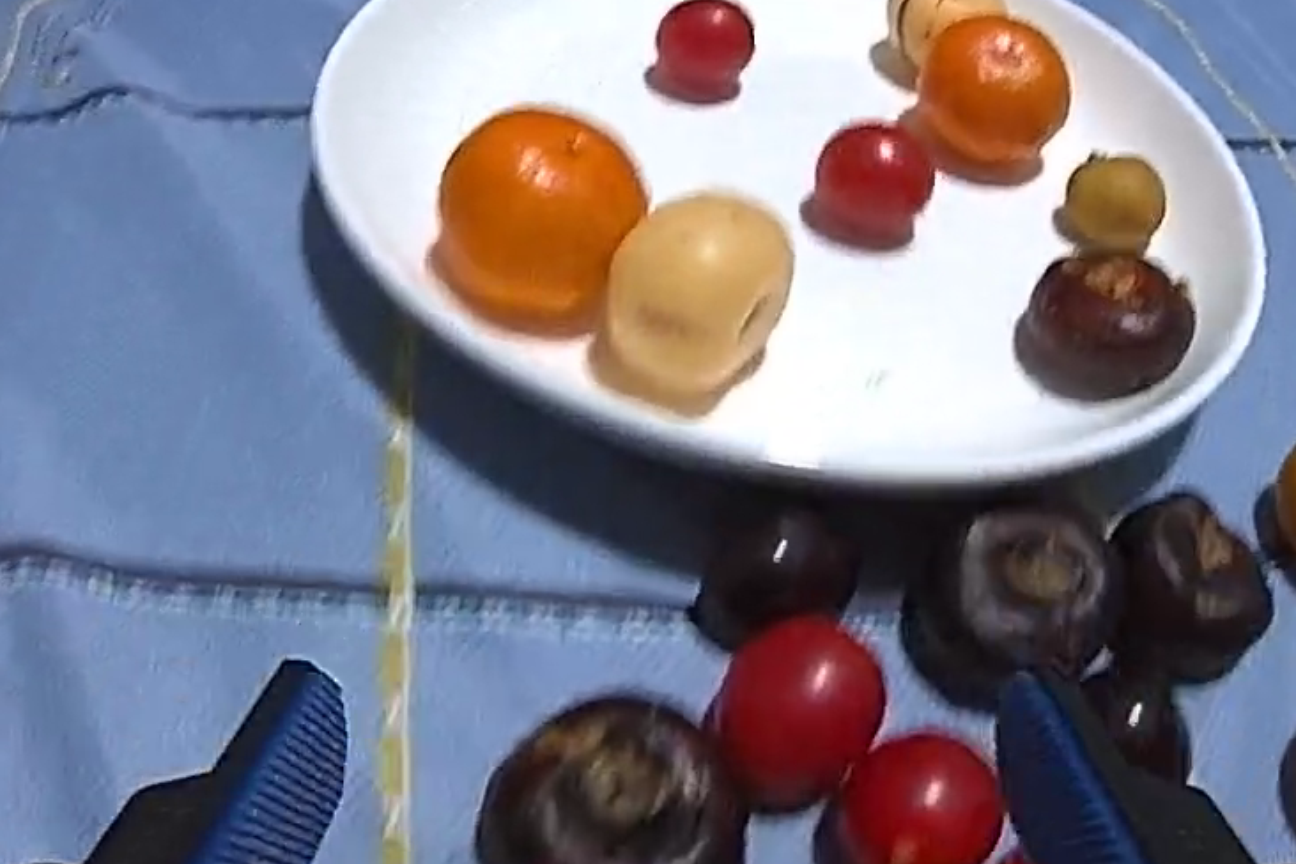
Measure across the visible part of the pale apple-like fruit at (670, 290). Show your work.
Real size ~ 3.7 cm
Edges: (609, 265), (770, 333)
Apparent size = sqrt((770 - 609)**2 + (333 - 265)**2) = 175 px
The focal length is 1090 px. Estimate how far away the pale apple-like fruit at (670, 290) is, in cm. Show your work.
Depth = focal length * real size / apparent size = 1090 * 3.7 / 175 = 23.0 cm
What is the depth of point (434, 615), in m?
0.21
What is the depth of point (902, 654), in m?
0.21
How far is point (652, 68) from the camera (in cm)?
32.9
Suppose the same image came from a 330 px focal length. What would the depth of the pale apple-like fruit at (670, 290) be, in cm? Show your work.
Depth = focal length * real size / apparent size = 330 * 3.7 / 175 = 7.0 cm
